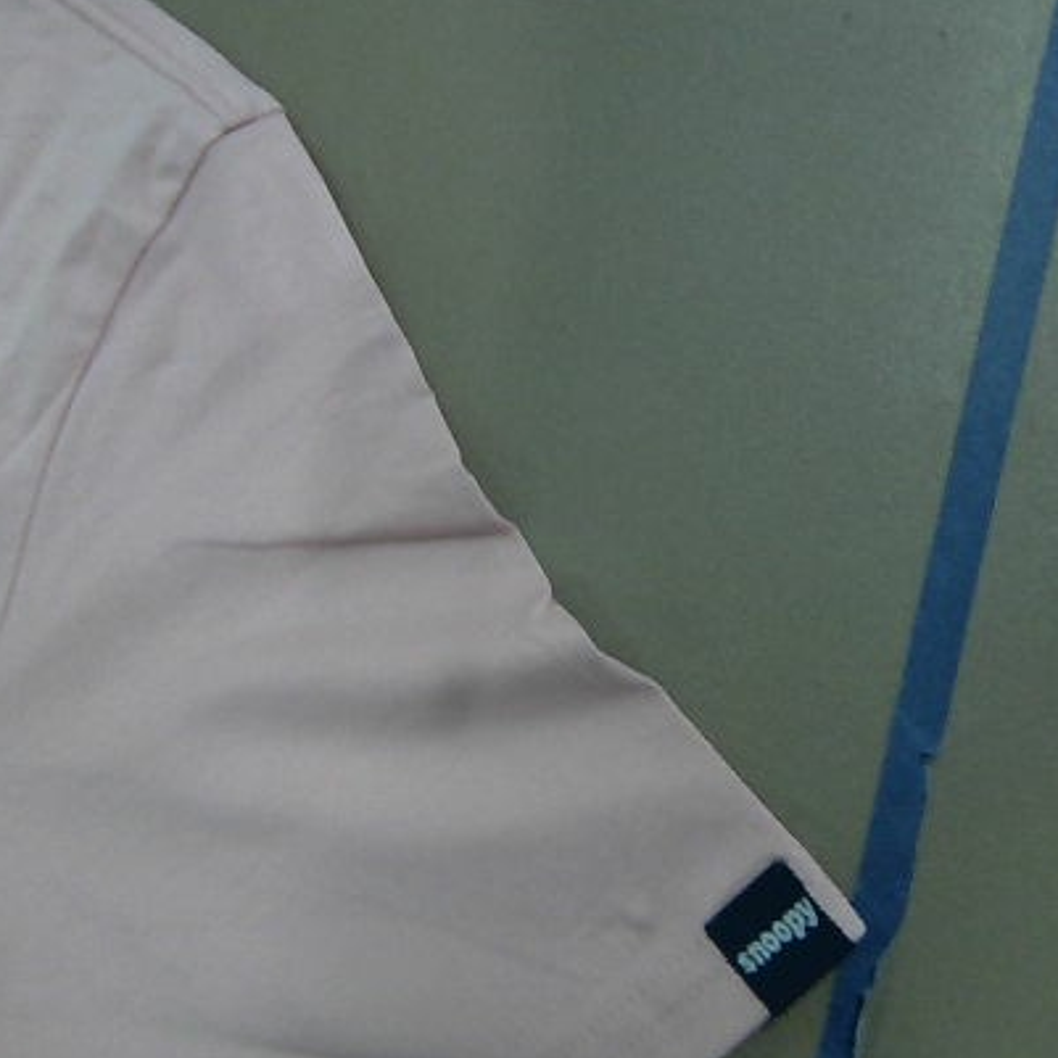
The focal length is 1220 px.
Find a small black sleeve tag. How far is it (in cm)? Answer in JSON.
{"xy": [774, 937], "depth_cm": 23.0}
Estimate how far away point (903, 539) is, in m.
0.243
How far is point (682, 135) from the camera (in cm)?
26.4
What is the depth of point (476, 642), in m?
0.247
